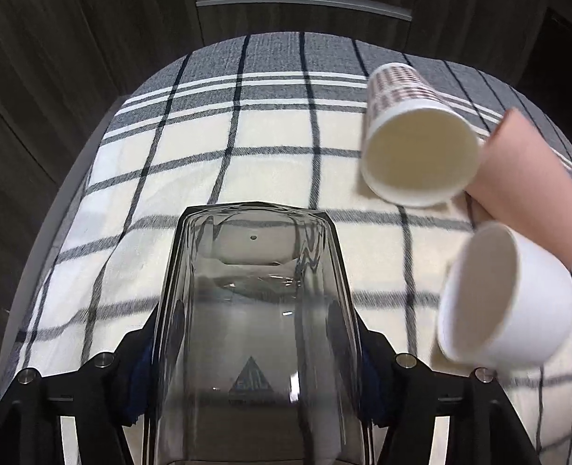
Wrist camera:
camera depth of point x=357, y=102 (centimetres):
23
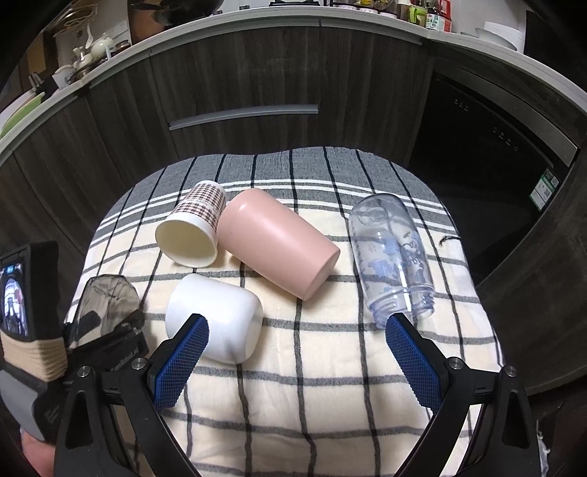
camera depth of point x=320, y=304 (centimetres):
22
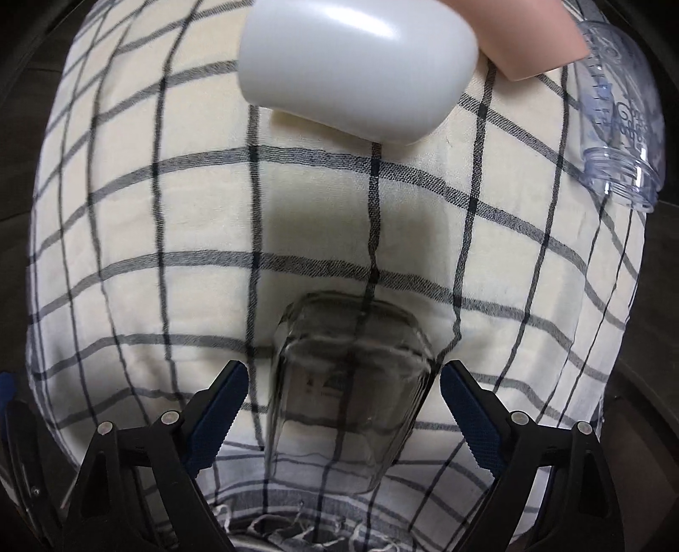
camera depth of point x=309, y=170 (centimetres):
11
